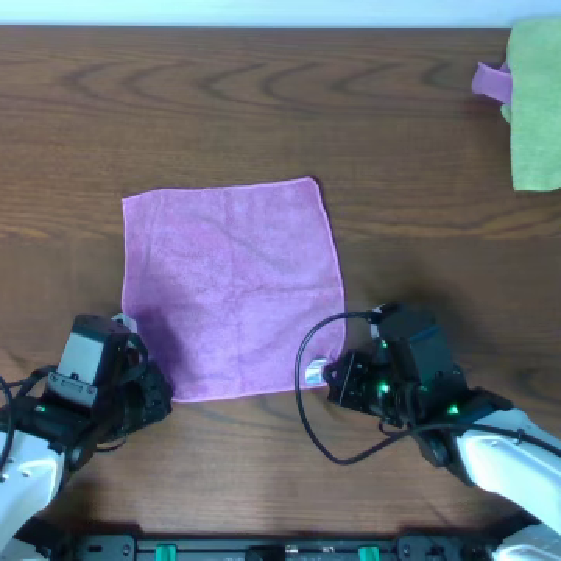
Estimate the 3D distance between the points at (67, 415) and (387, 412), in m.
0.342
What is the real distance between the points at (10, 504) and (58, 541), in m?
0.172
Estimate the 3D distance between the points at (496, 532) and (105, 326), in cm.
43.4
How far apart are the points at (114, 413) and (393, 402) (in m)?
0.297
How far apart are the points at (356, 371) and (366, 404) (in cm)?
3.9
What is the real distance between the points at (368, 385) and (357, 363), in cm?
2.7
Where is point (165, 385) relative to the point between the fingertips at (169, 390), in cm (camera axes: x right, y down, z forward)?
-0.2, -0.8, -1.6
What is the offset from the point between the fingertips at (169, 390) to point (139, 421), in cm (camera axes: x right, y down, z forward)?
-2.2, 1.9, -9.8
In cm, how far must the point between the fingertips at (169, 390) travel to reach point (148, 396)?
10.4
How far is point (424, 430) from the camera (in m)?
0.677
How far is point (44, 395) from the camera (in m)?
0.678
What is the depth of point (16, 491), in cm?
54.6
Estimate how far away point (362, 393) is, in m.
0.803
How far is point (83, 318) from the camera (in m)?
0.701
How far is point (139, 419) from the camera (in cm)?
78.4
